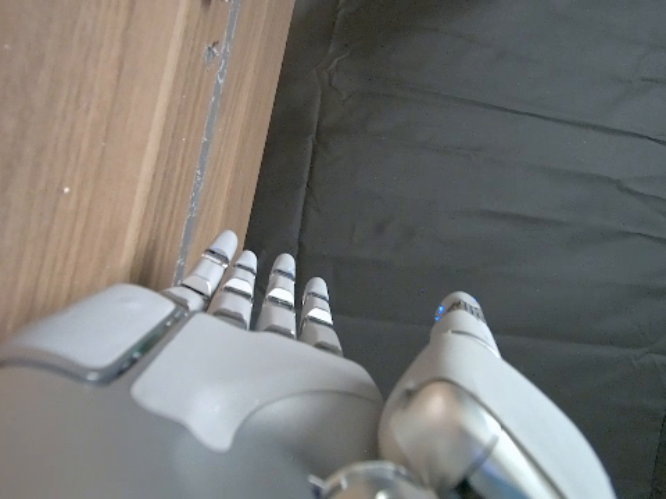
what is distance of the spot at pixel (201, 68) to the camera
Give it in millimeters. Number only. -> 217
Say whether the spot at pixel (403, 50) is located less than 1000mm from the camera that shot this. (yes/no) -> yes
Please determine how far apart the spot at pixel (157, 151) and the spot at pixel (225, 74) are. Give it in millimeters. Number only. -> 126
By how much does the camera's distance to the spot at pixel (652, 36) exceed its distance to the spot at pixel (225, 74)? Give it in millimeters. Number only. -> 315
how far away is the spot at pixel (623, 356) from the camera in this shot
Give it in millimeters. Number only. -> 581
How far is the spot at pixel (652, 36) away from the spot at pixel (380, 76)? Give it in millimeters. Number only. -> 468
